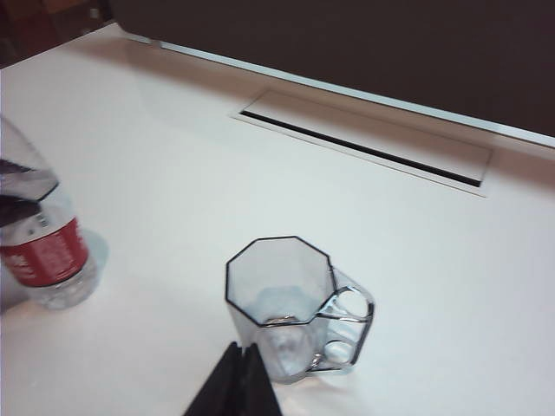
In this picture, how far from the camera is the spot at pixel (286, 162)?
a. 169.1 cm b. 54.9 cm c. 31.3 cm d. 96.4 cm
b. 54.9 cm
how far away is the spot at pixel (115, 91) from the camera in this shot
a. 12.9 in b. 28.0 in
b. 28.0 in
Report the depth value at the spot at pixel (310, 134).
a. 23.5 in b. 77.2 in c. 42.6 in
a. 23.5 in
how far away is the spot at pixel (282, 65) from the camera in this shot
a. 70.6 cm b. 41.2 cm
a. 70.6 cm
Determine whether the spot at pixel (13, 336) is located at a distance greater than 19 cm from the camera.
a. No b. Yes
b. Yes
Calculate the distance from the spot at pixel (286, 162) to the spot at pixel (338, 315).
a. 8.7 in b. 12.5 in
b. 12.5 in
